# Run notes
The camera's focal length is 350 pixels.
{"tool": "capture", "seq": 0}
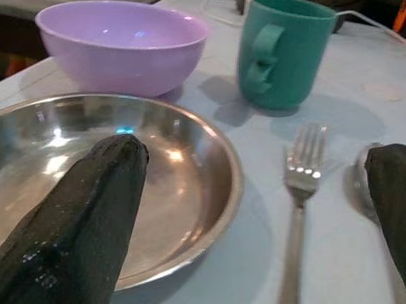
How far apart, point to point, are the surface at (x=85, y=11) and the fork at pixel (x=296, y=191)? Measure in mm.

251 millimetres

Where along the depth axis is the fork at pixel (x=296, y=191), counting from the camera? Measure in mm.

231 millimetres

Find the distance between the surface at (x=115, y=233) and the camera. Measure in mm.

79 millimetres

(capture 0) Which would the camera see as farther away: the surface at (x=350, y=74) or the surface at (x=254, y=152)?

the surface at (x=350, y=74)

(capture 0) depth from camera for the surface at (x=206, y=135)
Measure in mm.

221 millimetres

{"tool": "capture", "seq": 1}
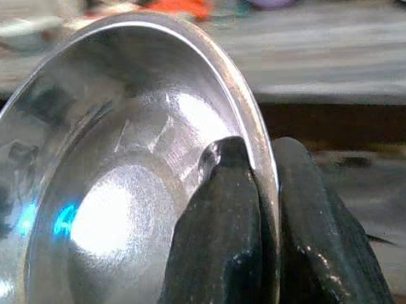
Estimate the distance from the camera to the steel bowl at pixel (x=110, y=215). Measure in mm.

156 millimetres

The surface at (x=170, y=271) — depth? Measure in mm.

61 millimetres

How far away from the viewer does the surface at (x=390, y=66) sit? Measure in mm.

428 millimetres

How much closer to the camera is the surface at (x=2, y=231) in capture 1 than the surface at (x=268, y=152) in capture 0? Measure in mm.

99 millimetres

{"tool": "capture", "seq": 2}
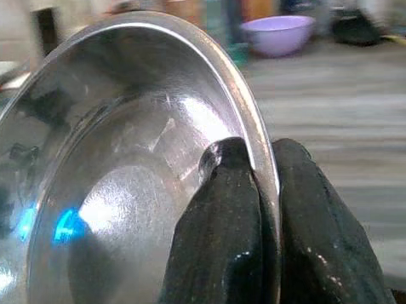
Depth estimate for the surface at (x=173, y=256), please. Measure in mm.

62 millimetres

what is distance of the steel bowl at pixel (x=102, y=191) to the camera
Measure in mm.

165 millimetres

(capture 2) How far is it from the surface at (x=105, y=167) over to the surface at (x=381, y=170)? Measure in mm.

243 millimetres

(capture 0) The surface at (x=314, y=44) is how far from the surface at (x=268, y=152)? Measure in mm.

95 millimetres

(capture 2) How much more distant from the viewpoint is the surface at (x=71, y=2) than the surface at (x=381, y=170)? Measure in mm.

649 millimetres

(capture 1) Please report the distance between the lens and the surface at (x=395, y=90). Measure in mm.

375 millimetres

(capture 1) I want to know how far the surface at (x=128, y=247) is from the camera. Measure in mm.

143 millimetres

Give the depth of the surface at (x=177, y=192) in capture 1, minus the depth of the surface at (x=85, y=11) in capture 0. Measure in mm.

-187 millimetres

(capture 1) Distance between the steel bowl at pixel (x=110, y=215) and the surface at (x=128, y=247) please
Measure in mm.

20 millimetres

